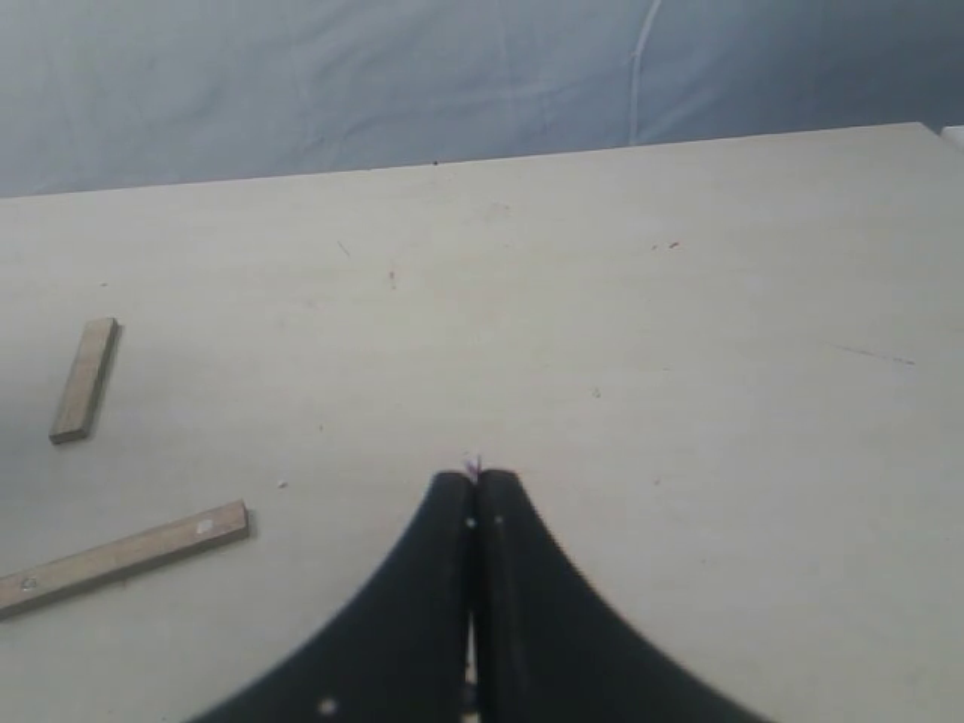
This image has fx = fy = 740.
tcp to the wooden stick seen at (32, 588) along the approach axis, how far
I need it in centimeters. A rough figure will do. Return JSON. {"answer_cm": 17}
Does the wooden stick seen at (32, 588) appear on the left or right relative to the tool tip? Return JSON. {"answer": "left"}
